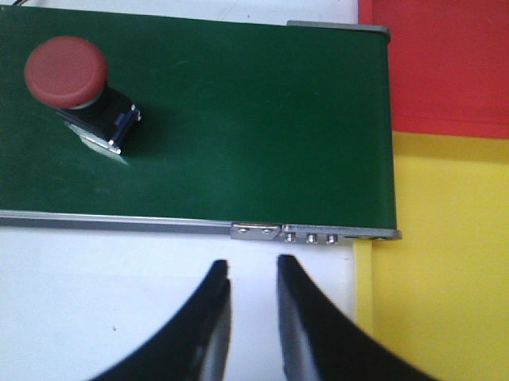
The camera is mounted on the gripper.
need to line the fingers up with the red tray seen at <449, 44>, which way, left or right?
Relative to my fingers, the red tray seen at <449, 44> is on my right.

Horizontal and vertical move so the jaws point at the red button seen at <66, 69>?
The gripper is lined up with the red button seen at <66, 69> once it moves 9 cm left and 6 cm up.

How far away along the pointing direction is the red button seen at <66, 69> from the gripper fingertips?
The forward distance from the fingertips along the approach axis to the red button seen at <66, 69> is 9 cm.

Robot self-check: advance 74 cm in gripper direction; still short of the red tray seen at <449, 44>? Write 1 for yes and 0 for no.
0

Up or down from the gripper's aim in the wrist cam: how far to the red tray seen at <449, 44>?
Seen from the wrist camera, the red tray seen at <449, 44> sits off the gripper axis vertically, at 6 cm up.

